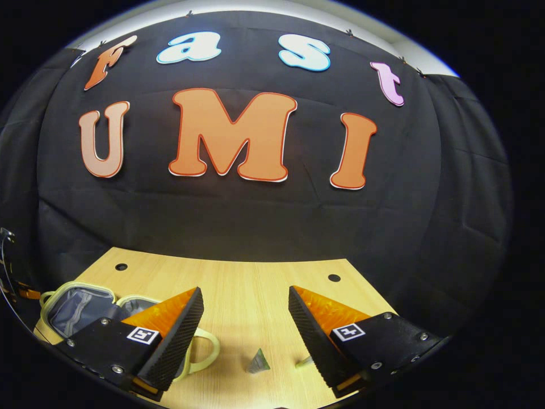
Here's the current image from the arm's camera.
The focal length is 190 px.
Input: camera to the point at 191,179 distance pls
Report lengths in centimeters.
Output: 52.4cm
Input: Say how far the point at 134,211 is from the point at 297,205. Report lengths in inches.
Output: 23.3in
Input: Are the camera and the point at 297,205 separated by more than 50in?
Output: No
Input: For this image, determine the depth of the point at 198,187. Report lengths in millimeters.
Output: 539mm
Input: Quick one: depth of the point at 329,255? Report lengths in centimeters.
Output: 75.6cm
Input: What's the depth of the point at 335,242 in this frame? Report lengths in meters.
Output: 0.729m
